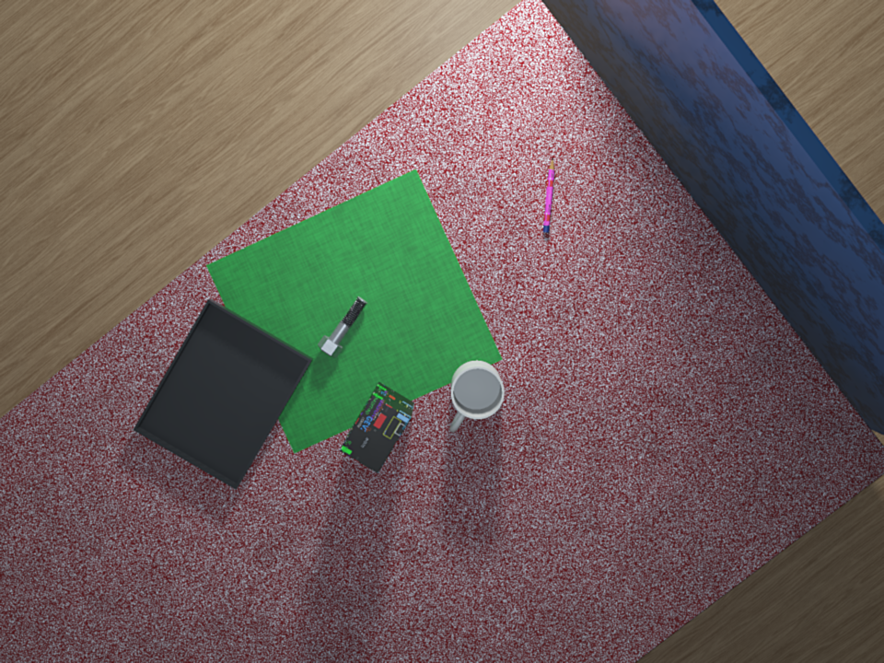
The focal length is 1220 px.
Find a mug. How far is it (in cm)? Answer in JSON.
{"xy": [475, 391], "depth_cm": 190.9}
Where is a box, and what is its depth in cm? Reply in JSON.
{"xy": [378, 427], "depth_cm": 174.7}
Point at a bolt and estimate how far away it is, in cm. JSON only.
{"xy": [342, 330], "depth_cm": 188.1}
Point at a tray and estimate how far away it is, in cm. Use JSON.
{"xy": [223, 393], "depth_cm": 191.3}
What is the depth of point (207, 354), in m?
1.908
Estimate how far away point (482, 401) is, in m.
1.910
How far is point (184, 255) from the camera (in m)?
2.548
